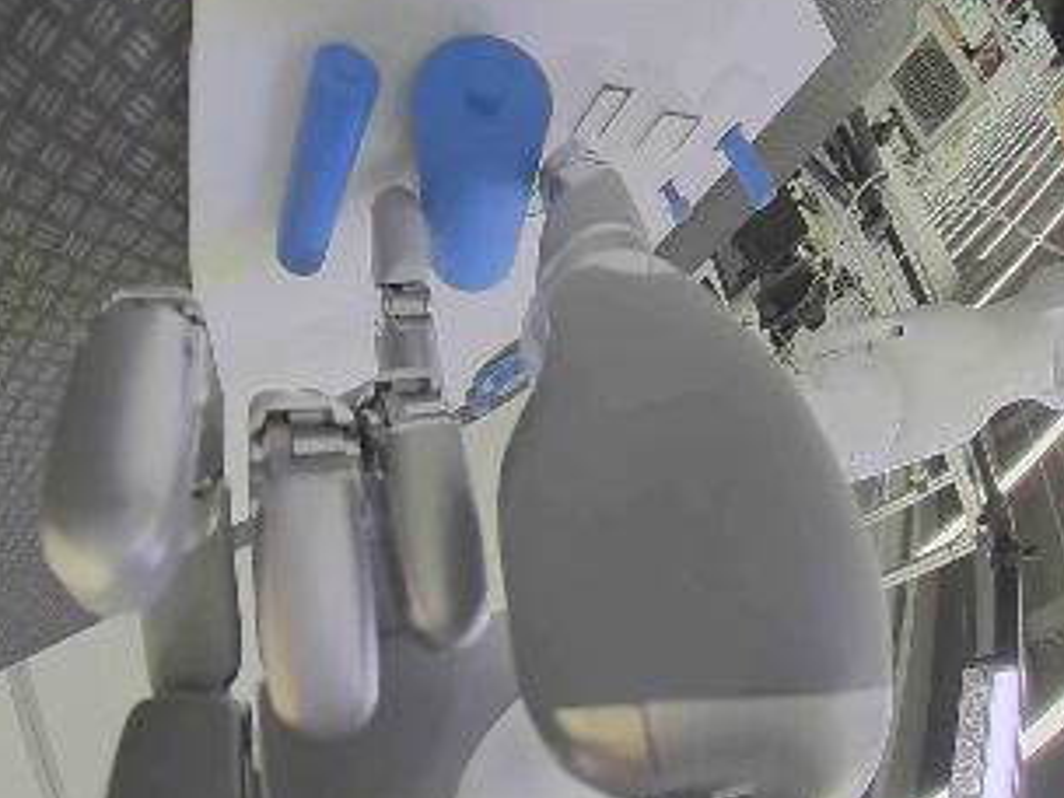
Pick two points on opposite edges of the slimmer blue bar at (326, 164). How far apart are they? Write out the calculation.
Actual size ≈ 4.8 cm
Opposite edges: (303, 275), (351, 46)
Size in pixels = √((351 - 303)² + (275 - 46)²) = 234 px
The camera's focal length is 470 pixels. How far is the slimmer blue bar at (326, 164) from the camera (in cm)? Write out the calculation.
Distance from the camera = focal length × actual size / size in pixels = 470 × 4.8 / 234 = 9.6 cm
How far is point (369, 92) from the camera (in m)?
0.086
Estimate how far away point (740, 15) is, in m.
0.169
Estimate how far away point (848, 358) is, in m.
0.347
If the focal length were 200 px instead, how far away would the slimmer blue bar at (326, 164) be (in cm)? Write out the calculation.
Distance from the camera = focal length × actual size / size in pixels = 200 × 4.8 / 234 = 4.1 cm
